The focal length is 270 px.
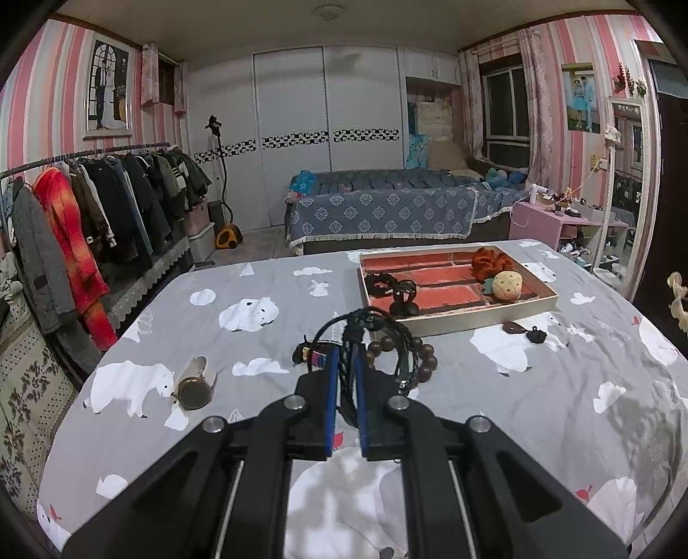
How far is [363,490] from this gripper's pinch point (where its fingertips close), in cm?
15.4

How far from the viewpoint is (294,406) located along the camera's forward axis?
0.072 meters

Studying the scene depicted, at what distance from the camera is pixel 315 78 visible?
269.7 centimetres

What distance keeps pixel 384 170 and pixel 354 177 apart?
0.550 meters

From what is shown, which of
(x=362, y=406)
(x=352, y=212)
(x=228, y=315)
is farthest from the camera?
(x=352, y=212)

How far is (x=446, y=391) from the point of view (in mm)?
269

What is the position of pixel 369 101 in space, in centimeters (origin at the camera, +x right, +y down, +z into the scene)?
(33.6, -241.4, 293.5)

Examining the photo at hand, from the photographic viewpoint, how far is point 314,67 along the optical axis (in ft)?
8.590

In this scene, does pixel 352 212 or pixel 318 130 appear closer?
pixel 352 212

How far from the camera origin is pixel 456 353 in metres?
0.321

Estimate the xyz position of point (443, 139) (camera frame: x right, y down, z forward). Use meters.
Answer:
(1.464, -2.119, 3.326)

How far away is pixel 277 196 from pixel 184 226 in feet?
4.539

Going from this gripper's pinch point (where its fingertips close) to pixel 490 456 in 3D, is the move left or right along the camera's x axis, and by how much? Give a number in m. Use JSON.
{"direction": "right", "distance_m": 0.035}

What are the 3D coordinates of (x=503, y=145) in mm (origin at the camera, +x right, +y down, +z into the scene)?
(2080, -1790, 2668)

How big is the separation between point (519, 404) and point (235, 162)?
3746 mm

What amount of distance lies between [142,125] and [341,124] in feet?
8.131

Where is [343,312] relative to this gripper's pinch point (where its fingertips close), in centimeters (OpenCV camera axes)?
(-0.2, 1.4, 30.2)

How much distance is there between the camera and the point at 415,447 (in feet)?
0.173

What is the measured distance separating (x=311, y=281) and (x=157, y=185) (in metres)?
1.793

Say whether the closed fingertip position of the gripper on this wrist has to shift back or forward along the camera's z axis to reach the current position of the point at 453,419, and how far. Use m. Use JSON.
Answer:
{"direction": "forward", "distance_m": 0.103}

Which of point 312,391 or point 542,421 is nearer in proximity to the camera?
point 312,391

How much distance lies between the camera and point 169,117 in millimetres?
2298

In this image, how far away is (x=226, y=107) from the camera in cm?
269.8

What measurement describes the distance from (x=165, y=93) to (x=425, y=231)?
3.416m

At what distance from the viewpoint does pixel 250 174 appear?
10.492ft

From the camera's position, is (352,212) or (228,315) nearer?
(228,315)

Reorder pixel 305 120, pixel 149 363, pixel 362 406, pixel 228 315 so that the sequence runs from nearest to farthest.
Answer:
pixel 362 406, pixel 149 363, pixel 228 315, pixel 305 120
